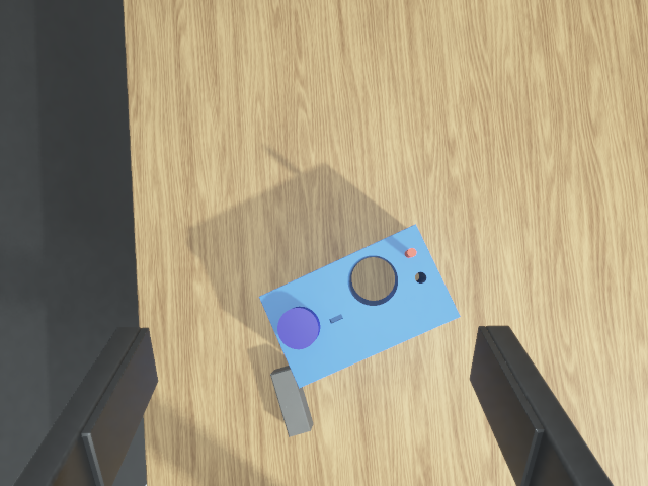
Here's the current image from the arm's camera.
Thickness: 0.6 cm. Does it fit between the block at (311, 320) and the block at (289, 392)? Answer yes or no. yes
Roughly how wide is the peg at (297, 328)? 3.8 cm
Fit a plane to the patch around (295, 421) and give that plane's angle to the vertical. 90°
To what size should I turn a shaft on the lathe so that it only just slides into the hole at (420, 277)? 1.1 cm
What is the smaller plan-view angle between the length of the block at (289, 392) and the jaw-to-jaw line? 73°
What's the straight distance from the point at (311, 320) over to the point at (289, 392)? 10.9 cm
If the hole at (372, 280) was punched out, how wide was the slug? 4.7 cm
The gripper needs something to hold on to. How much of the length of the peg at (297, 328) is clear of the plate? 1.5 cm
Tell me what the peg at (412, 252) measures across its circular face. 0.8 cm
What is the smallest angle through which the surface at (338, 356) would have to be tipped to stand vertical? 90°
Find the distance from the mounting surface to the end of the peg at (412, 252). 4.1 cm
